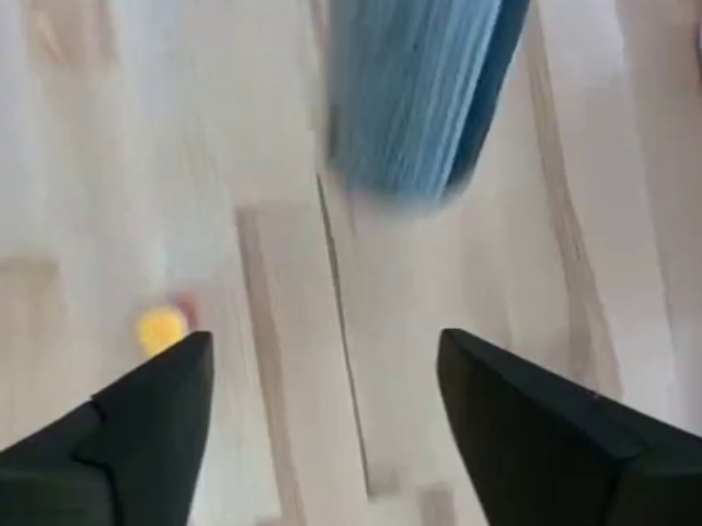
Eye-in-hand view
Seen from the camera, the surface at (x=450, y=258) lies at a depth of 28.5 cm.
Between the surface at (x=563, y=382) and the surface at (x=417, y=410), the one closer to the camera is the surface at (x=563, y=382).
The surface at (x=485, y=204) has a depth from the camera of 28.9 cm.
